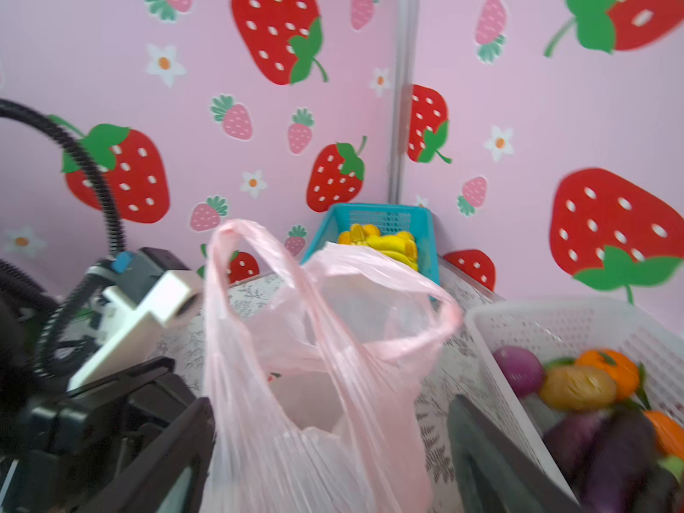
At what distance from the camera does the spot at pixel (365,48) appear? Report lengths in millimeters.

Approximately 657 mm.

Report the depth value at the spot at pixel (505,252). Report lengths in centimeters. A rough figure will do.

63 cm or so.

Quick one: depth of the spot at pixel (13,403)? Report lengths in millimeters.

Around 168 mm.

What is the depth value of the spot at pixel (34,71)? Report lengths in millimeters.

The spot at pixel (34,71) sits about 425 mm away.

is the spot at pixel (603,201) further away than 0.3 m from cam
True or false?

True

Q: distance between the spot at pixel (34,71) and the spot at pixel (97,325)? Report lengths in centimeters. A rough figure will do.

I'd say 51 cm.

